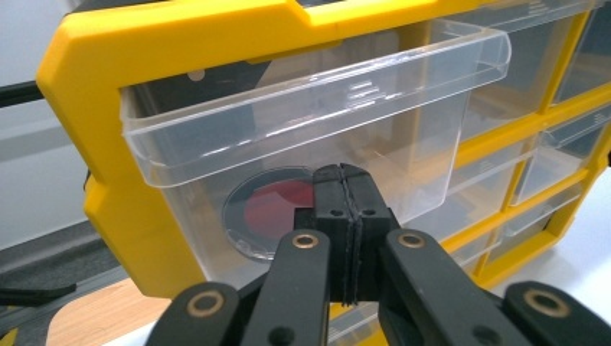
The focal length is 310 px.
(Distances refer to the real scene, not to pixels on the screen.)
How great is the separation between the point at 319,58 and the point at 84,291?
4.594 feet

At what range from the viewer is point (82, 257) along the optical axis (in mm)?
1277

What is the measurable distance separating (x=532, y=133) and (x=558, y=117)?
0.03m

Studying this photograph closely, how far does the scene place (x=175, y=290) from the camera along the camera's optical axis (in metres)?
0.11

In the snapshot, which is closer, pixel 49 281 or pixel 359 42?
pixel 359 42

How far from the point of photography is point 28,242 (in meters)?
1.26

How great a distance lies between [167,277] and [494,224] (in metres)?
0.27

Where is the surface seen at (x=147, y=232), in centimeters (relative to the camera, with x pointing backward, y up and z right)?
(-10.9, -2.1, -5.6)

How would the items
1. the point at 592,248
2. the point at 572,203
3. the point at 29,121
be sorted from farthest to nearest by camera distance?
the point at 29,121
the point at 592,248
the point at 572,203

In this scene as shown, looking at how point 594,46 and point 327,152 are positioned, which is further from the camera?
point 594,46

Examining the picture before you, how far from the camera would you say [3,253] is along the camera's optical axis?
1.24 m

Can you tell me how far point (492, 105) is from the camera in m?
0.19

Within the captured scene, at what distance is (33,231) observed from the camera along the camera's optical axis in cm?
126.2

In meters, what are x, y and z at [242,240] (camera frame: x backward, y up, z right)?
(-0.122, -0.026, -0.025)

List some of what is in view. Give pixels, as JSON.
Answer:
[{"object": "clear drawer", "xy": [317, 136]}, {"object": "round red disc", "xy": [270, 209]}]

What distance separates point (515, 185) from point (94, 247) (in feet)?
5.03

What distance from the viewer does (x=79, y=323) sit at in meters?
0.38

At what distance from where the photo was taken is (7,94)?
2.455 ft
